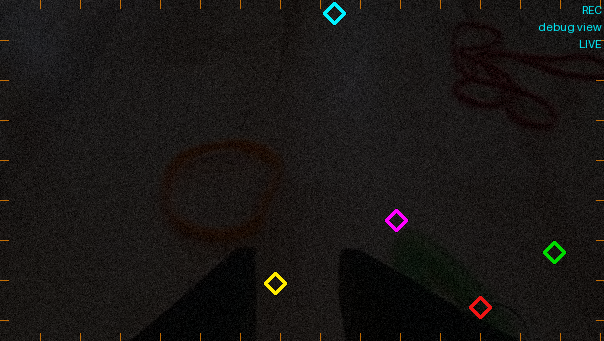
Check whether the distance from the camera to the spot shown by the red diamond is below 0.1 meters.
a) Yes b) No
b
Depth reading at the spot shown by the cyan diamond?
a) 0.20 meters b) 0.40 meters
b
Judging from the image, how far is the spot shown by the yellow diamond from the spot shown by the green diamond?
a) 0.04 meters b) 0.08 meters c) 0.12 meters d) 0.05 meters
c
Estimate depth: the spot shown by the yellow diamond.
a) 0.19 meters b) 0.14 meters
a
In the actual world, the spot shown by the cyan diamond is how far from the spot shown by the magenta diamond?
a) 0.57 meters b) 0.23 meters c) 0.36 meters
b
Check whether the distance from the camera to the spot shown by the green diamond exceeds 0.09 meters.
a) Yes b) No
a
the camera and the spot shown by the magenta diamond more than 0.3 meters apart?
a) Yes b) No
b
